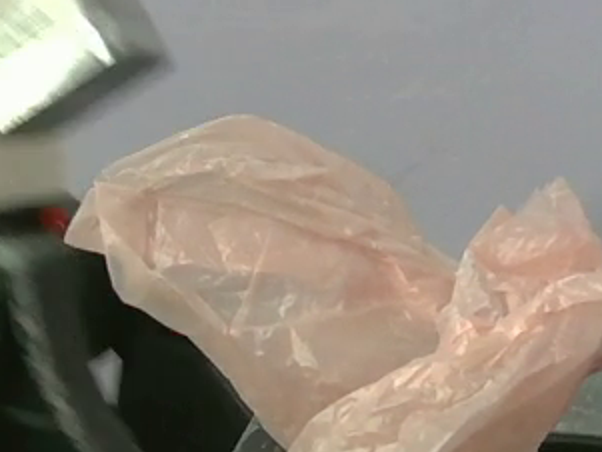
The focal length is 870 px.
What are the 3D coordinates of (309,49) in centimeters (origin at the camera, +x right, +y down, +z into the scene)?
(0.8, -14.7, 74.3)

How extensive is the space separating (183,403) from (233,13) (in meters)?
0.50

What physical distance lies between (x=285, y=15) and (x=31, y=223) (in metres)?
0.54

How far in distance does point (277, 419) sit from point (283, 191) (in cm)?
2.7

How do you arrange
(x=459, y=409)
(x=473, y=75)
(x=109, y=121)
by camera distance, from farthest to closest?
(x=473, y=75)
(x=109, y=121)
(x=459, y=409)

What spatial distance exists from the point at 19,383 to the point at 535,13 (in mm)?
714

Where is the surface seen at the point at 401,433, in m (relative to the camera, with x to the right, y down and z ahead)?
(0.010, 0.020, 0.080)

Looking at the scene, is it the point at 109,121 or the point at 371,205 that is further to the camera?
the point at 109,121

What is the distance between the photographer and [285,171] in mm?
107

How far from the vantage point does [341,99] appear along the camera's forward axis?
0.77m

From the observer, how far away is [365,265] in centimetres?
9.9

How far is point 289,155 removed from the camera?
10.9 cm

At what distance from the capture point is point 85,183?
28.16 inches

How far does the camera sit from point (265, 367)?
0.309ft

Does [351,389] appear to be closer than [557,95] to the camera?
Yes

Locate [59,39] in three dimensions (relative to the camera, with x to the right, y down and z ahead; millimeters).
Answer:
(-53, -41, 197)

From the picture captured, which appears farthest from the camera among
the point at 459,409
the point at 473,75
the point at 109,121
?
the point at 473,75

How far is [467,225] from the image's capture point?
863mm

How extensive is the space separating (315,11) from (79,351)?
58.7 centimetres

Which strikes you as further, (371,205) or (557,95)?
(557,95)

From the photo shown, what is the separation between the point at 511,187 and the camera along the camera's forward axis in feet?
2.84

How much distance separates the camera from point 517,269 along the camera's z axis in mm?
88

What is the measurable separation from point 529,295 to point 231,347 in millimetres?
33
